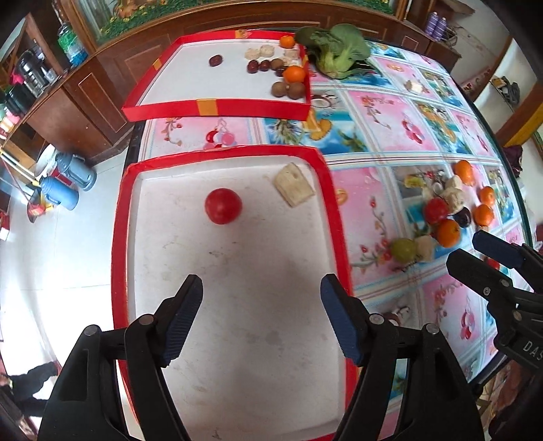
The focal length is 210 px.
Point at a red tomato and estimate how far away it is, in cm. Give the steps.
Location: (223, 203)
Endpoints: (214, 190), (232, 221)
Span in pixels = sqrt((232 - 214)^2 + (221 - 190)^2) = 36 px
True span: about 3.1 cm
Depth = focal length * true span / span in pixels = 210 * 3.1 / 36 = 18.1 cm
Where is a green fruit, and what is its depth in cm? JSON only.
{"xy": [402, 248], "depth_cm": 17.3}
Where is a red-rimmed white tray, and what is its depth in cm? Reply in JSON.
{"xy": [180, 84], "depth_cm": 26.8}
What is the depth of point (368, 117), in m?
0.25
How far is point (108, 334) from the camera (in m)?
0.06
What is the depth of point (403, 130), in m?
0.24
